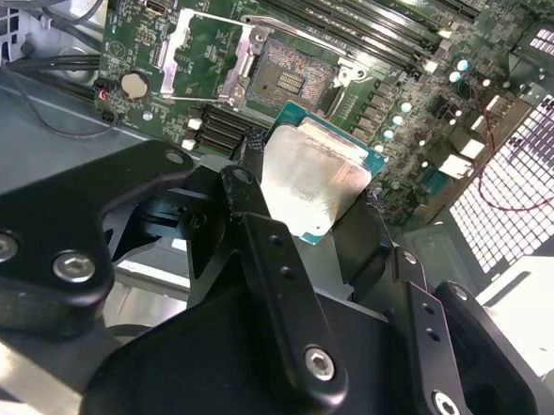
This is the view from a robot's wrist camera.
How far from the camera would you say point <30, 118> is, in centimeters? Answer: About 28.2 cm from the camera.
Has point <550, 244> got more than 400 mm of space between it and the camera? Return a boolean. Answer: false
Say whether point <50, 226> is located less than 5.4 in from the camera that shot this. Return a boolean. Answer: true
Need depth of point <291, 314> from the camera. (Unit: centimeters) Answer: The camera is 6.8 cm from point <291, 314>.
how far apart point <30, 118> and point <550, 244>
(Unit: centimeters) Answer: That's roughly 36.6 cm.
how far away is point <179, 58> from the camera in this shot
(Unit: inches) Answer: It's roughly 11.2 in from the lens.
